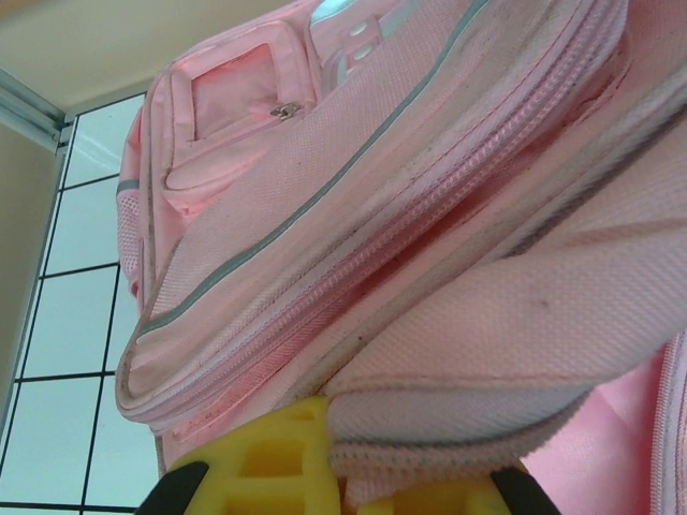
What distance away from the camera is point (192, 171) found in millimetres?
283

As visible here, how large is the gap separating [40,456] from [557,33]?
0.451m

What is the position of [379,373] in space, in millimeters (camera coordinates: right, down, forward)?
(6, 19, 69)

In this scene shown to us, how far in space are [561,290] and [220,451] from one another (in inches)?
2.34

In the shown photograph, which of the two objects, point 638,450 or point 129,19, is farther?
point 129,19

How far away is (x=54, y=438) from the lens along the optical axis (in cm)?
35.3

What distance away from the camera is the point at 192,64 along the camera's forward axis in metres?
0.334

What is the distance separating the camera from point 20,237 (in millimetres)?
459

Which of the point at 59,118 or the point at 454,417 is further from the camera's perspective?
the point at 59,118

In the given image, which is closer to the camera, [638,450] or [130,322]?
[638,450]

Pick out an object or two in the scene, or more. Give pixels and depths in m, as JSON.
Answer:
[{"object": "bag", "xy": [429, 161], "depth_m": 0.106}]

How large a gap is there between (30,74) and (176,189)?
0.347 meters

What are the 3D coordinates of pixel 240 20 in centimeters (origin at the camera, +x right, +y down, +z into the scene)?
(-10.0, -23.8, 41.9)

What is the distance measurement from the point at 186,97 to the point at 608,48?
298mm

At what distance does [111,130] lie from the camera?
0.462 meters

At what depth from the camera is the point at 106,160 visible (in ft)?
1.466

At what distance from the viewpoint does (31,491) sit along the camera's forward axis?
343 mm

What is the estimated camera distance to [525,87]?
100 mm
